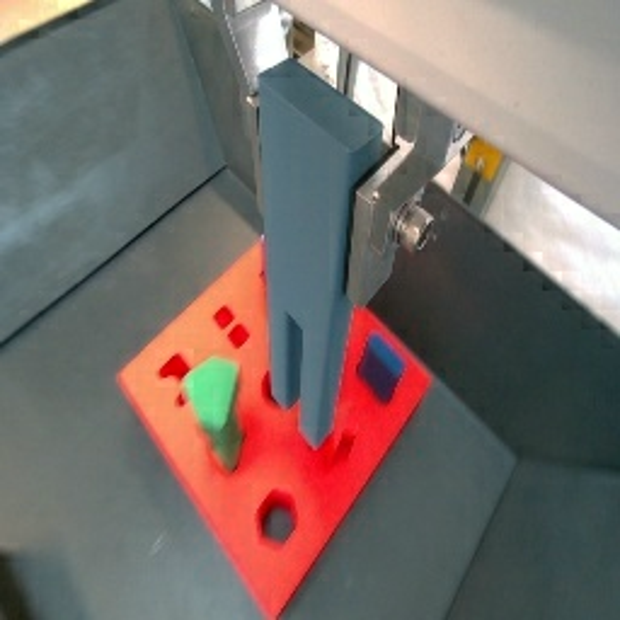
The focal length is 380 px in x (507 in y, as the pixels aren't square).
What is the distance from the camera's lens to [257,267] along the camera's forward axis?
44.3 centimetres

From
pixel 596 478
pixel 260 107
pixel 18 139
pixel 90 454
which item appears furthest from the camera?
pixel 18 139

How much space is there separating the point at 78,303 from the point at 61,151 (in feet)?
0.47

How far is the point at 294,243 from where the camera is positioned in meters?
0.14

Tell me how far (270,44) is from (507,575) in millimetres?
382

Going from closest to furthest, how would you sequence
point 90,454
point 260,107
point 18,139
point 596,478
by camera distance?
point 260,107 → point 596,478 → point 90,454 → point 18,139

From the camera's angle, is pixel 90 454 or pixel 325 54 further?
pixel 325 54

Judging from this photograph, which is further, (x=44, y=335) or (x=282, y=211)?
(x=44, y=335)

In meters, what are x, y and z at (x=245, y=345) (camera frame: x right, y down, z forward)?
(-0.060, 0.028, 0.400)

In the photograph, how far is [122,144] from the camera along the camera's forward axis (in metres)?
0.50

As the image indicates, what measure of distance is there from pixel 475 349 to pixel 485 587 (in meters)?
0.17

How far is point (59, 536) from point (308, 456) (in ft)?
0.81

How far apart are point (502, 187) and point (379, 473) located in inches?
10.95

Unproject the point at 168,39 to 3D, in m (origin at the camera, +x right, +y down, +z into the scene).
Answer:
(-0.191, -0.287, 0.530)

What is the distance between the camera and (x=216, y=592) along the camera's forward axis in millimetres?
349

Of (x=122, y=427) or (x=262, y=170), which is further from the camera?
(x=122, y=427)

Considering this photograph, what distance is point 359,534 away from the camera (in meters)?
0.38

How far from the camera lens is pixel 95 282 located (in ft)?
1.59

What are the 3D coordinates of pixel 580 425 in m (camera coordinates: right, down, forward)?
(0.264, 0.082, 0.356)

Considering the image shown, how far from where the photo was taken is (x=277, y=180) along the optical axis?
0.425 feet

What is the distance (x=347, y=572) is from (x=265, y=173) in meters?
0.33

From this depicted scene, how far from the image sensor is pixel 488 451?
41.6 centimetres

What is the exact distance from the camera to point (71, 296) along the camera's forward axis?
0.47 metres
